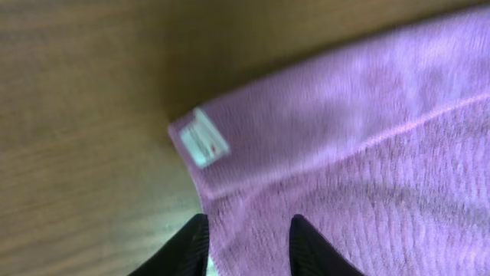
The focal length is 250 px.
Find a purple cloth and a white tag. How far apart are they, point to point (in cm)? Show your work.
Purple cloth: pixel (356, 133), depth ≈ 16.7 cm
White tag: pixel (203, 140), depth ≈ 15.4 cm
Offset in the image plane ≈ 10.1 cm
Depth offset = 16.7 − 15.4 = 1.3 cm
Straight-line distance = √(offset in the image plane² + depth offset²) = √(10.1² + 1.3²) = 10.2 cm
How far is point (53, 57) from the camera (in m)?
0.143
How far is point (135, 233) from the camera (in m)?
0.156
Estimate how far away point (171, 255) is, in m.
0.062
